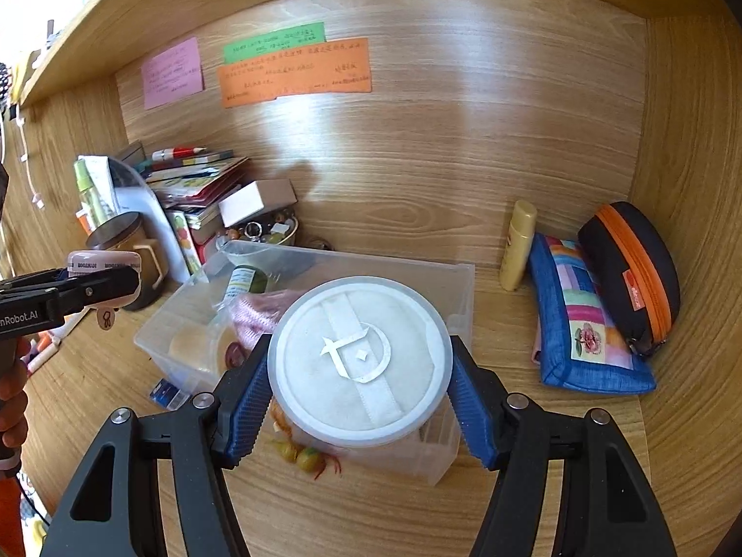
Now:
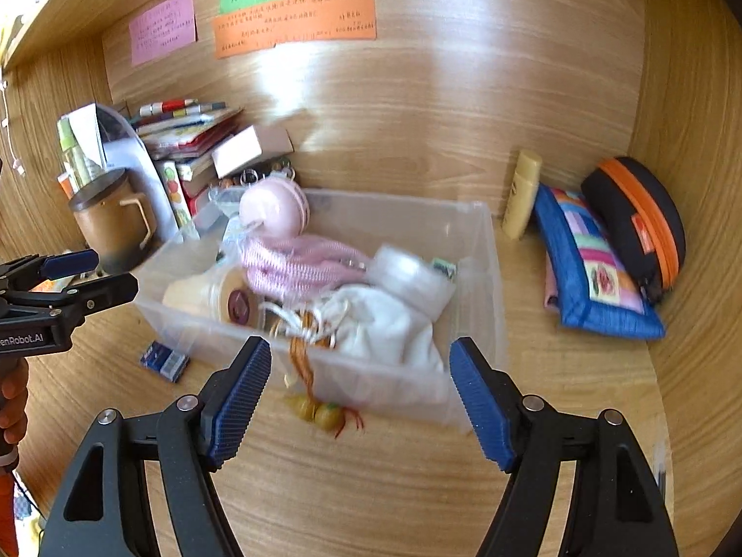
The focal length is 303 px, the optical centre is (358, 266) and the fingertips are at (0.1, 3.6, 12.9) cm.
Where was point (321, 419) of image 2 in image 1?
[302, 462]
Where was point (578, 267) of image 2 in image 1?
[562, 326]
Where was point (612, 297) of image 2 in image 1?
[597, 356]
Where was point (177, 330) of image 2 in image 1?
[182, 374]
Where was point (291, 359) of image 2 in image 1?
[273, 416]
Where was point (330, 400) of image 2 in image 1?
[311, 446]
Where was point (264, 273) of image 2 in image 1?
[254, 330]
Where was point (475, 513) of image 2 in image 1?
[437, 555]
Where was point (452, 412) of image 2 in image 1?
[421, 466]
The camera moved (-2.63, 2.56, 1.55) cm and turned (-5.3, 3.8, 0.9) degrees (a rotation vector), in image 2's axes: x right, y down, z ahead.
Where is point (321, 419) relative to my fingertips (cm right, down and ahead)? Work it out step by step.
In image 1: (302, 462)
Lens distortion: too large to triangulate
Estimated depth ≈ 16.9 cm
Right of the camera ≈ -2.3 cm
Down from the camera ≈ 9.4 cm
From the fingertips = (right, down, depth) - fingertips = (-2.3, 9.4, 16.9) - (0.1, 3.6, 12.9) = (-2.4, 5.8, 4.0) cm
If I closed now, would that point be between the fingertips? no
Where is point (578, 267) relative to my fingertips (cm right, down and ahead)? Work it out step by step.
In image 1: (562, 326)
Lens distortion: too large to triangulate
Estimated depth ≈ 19.6 cm
Right of the camera ≈ 17.5 cm
Down from the camera ≈ 0.1 cm
From the fingertips = (right, down, depth) - fingertips = (17.5, 0.1, 19.6) - (0.1, 3.6, 12.9) = (17.4, -3.5, 6.7) cm
If I closed now, would that point be between the fingertips? no
